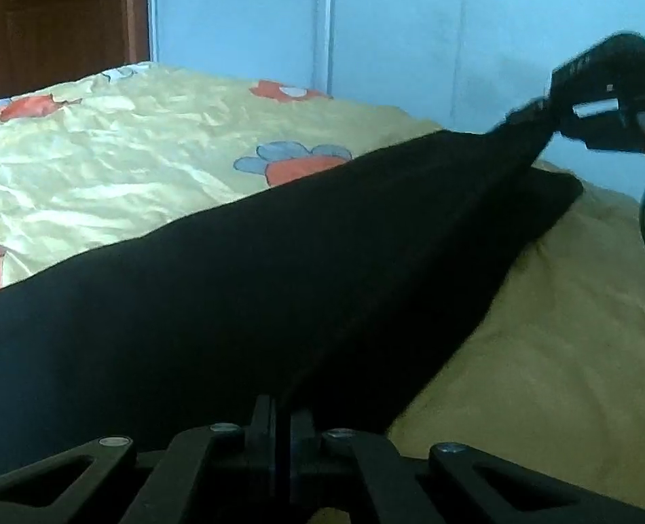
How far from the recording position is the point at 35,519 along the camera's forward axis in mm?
58

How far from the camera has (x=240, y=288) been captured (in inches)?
8.67

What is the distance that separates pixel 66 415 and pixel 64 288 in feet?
0.251

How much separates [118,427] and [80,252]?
14.6 cm

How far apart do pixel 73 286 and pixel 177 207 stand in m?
0.115

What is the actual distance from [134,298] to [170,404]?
0.202 feet

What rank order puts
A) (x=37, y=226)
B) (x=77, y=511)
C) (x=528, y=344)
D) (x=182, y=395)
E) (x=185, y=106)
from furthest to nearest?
1. (x=185, y=106)
2. (x=37, y=226)
3. (x=528, y=344)
4. (x=182, y=395)
5. (x=77, y=511)

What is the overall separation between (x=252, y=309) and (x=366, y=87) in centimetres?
77.0

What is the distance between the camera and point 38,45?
1.959 m

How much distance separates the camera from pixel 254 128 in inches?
18.01

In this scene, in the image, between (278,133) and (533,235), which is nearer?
(533,235)

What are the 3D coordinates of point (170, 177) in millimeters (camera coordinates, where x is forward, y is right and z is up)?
(353, -110, 62)

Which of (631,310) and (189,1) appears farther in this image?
(189,1)

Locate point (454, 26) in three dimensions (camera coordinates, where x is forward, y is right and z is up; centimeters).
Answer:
(72.6, 21.5, 37.7)

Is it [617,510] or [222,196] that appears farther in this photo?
[222,196]

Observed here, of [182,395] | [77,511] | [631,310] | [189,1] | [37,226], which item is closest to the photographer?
[77,511]

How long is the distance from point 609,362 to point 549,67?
59.1 cm

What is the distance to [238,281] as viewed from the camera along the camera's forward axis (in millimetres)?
223

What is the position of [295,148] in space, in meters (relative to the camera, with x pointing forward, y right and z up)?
(0.415, -0.022, 0.094)

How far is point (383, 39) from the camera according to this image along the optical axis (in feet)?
2.703

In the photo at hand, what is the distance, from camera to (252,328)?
0.201 metres

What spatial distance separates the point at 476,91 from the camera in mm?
746

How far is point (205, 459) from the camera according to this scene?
3.34 inches
